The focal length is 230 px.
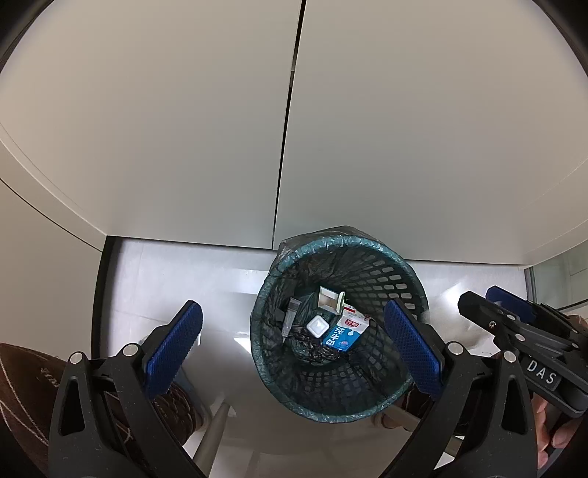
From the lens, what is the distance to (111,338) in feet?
1.465

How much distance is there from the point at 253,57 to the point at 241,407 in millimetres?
647

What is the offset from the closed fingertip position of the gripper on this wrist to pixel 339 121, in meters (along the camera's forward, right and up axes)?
(0.028, 0.037, 0.129)

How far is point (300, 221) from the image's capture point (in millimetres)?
330

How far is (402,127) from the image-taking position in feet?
0.500

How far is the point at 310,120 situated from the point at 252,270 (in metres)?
0.446

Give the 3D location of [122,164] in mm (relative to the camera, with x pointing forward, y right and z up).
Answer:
(198, -198, 90)

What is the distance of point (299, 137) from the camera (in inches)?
7.04

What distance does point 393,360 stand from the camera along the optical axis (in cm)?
33.1

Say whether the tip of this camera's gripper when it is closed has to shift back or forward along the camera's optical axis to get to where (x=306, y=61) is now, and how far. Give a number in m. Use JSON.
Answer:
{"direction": "back", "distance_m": 0.021}

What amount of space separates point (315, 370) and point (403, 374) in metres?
0.219

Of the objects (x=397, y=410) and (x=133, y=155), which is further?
(x=397, y=410)

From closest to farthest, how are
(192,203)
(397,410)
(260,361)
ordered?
(260,361) < (192,203) < (397,410)

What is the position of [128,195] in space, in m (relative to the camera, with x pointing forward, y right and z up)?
(0.267, -0.243, 0.068)

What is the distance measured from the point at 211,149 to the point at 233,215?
142 millimetres

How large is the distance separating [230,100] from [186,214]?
22.9 centimetres

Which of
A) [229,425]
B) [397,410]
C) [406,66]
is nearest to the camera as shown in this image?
[406,66]

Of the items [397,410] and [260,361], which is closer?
[260,361]

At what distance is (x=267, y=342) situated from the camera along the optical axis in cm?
31.6

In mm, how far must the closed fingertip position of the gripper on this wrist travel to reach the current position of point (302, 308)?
412

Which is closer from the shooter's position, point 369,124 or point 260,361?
point 369,124

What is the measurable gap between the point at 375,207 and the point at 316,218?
0.083m

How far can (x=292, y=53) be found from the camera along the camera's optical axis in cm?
10.5

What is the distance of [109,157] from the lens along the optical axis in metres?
0.183

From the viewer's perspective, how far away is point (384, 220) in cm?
31.1

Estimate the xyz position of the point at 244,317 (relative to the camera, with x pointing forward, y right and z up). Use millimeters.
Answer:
(520, -115, -184)

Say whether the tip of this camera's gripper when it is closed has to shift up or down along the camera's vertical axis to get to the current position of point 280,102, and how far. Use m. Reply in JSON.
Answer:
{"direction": "up", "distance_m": 0.137}
